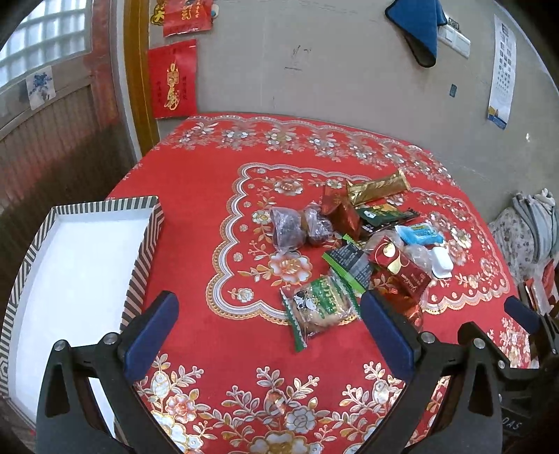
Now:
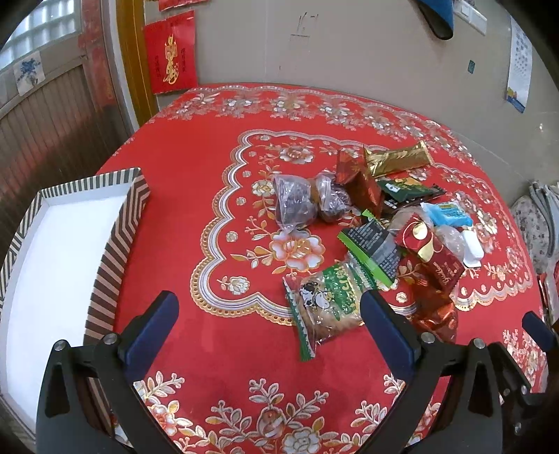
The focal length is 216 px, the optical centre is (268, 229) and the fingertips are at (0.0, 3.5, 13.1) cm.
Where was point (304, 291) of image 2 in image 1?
[296, 297]
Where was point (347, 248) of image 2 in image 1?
[330, 265]
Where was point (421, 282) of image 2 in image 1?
[392, 291]
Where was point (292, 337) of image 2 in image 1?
[288, 333]
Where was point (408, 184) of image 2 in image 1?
[383, 211]
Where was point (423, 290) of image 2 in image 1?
[394, 296]
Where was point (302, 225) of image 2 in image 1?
[294, 248]
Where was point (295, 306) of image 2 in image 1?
[290, 310]
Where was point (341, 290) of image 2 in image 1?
[325, 297]
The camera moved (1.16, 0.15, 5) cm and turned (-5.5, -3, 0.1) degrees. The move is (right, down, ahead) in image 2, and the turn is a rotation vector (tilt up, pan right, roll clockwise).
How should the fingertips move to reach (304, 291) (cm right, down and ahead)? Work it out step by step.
Match in image 1: (296, 297)
Lens distortion: too large to triangulate
Depth ~ 14.2 cm
Right of the camera ~ 2.4 cm
Down from the camera ~ 4.3 cm
From the fingertips = (right, down, depth) - fingertips = (2.4, 4.3, 14.2) - (0.0, 3.5, 13.1) = (2.4, 0.8, 1.1) cm
Would the fingertips close on that exact spot? maybe
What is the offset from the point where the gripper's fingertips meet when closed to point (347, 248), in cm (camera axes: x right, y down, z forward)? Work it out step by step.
Match in image 1: (330, 265)
Lens distortion: small
Without the rotation = (330, 265) rotated by (5.5, 3, -0.1) degrees = (342, 244)
Disparity in x = 342 - 347 = -5 px, too small to triangulate
Depth ~ 17.5 cm
Right of the camera ~ 6.7 cm
Down from the camera ~ 1.6 cm
From the fingertips = (right, down, depth) - fingertips = (6.7, 1.6, 17.5) - (0.0, 3.5, 13.1) = (6.7, -1.9, 4.4) cm
Would the fingertips close on that exact spot? no
